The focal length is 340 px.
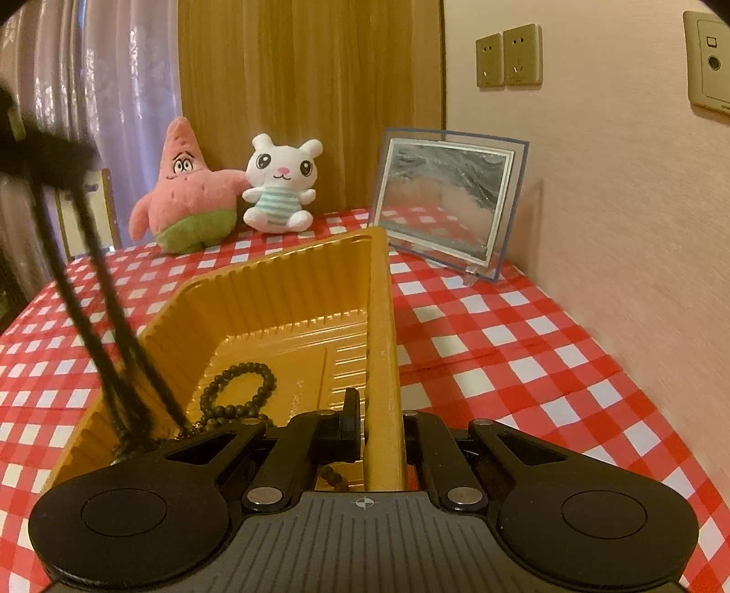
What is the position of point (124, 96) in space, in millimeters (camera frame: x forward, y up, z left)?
(973, 960, 1050)

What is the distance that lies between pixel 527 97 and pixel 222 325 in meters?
0.44

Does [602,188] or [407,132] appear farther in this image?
[407,132]

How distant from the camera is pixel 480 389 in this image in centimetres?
25.3

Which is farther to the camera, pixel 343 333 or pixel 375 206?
pixel 375 206

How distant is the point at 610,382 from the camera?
0.24m

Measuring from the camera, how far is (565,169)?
0.30 metres

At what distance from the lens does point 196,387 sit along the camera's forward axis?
9.45 inches

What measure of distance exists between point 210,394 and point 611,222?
0.38m

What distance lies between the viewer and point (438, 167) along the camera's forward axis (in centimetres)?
39.5

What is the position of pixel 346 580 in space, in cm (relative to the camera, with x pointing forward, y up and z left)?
(3.7, -3.7, 0.2)

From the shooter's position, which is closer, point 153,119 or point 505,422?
point 505,422

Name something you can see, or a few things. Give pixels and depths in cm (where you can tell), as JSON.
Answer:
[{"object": "gold plastic tray", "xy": [292, 292], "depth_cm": 27.6}, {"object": "strand", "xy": [103, 278]}, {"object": "pink star plush", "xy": [187, 192], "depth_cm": 46.3}, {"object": "white bunny plush", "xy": [281, 183], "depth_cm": 51.1}]

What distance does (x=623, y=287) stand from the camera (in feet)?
0.82

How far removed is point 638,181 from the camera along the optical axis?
20.7cm

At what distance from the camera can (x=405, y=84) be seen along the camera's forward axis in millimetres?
526

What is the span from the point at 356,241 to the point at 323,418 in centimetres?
18.4

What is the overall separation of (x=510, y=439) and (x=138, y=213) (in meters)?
0.61
